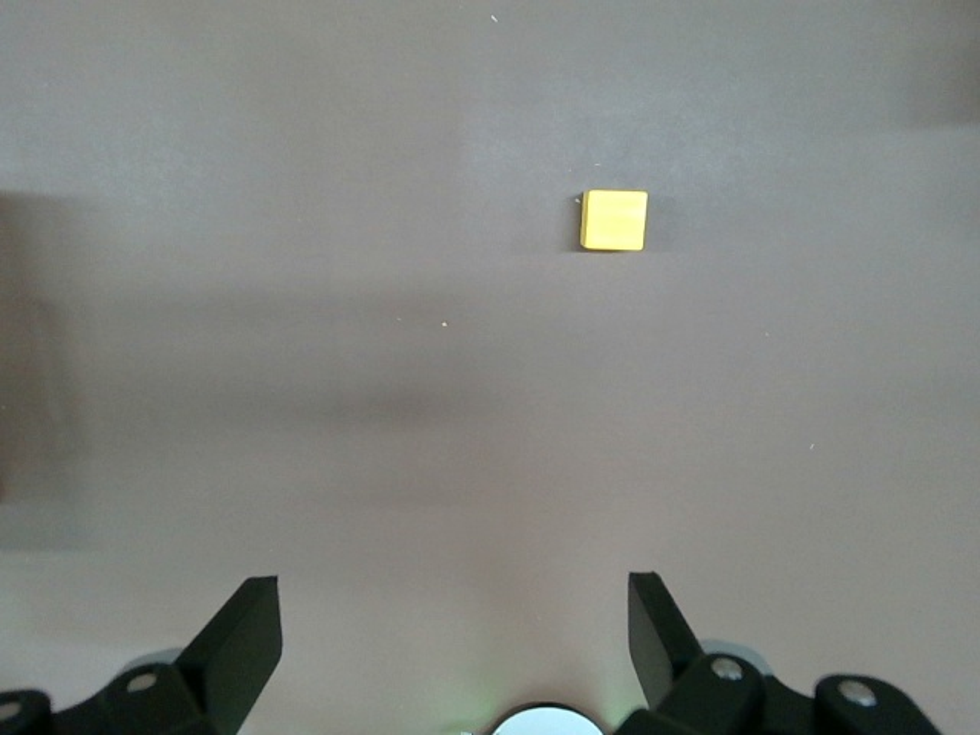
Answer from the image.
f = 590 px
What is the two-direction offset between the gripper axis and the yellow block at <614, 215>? Go 0.119 meters right and 0.152 meters up.
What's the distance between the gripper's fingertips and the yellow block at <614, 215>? About 0.415 meters straight-line.
